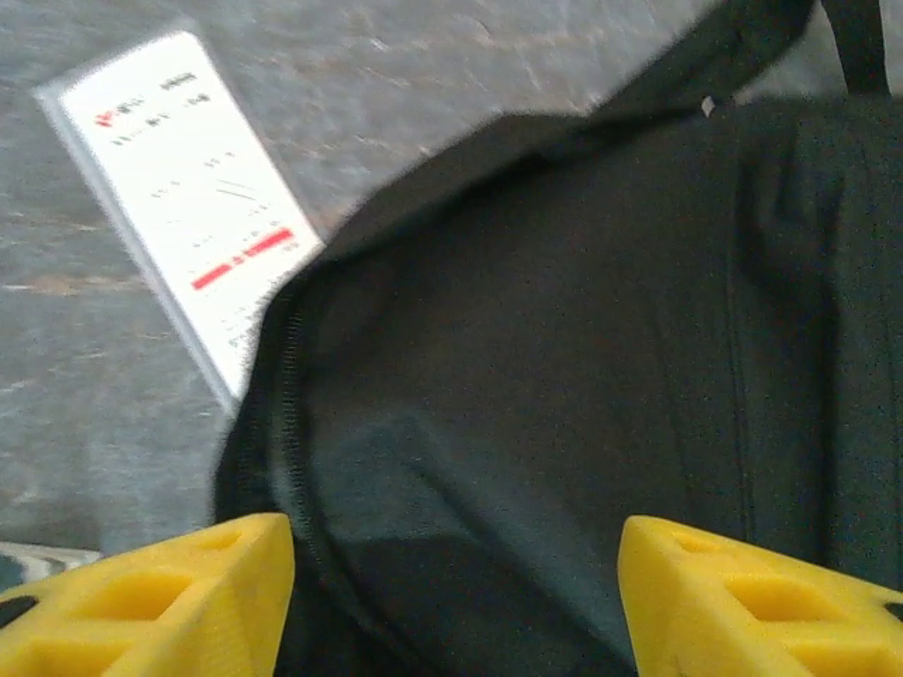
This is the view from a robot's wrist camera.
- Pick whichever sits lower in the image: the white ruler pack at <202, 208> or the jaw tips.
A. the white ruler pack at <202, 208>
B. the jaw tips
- B
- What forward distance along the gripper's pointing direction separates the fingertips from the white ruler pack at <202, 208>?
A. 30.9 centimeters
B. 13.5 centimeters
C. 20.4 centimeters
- C
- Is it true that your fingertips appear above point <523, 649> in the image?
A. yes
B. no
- A
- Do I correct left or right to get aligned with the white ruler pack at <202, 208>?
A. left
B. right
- A
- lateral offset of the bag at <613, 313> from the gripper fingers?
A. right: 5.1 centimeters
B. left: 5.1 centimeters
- A
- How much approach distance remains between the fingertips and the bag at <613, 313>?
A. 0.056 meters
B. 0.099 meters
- B
